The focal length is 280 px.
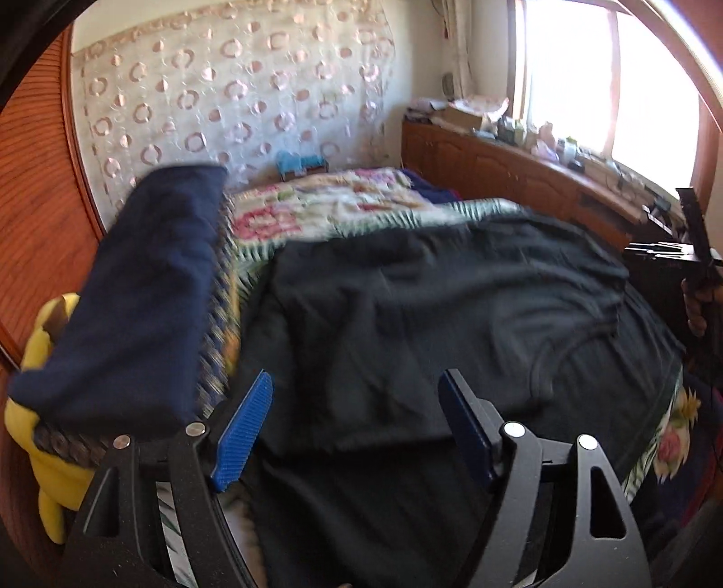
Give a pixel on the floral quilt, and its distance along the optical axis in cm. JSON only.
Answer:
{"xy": [326, 204], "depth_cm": 106.4}

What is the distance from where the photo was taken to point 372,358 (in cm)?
20.1

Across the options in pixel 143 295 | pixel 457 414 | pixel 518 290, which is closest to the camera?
pixel 457 414

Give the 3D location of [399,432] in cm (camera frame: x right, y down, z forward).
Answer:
(2.8, 8.1, 16.5)

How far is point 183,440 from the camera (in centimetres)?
6.3

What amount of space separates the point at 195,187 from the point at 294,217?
0.805 metres

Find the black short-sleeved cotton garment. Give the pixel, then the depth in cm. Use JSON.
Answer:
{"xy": [434, 317], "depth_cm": 23.6}

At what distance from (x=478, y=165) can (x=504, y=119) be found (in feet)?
1.499

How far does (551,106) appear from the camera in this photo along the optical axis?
1116mm

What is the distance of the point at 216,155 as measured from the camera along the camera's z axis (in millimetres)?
1496

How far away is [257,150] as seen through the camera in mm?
1620

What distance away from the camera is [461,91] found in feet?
4.937

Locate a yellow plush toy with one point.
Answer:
(66, 482)

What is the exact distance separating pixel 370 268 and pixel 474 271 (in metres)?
0.115

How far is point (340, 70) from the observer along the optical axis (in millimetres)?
1427

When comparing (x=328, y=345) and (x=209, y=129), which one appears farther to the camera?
(x=209, y=129)

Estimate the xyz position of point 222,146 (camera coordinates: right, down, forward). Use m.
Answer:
(-0.876, -1.039, 1.481)

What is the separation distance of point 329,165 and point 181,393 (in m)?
2.065

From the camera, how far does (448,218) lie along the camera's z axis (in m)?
0.391

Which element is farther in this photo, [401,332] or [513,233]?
[513,233]
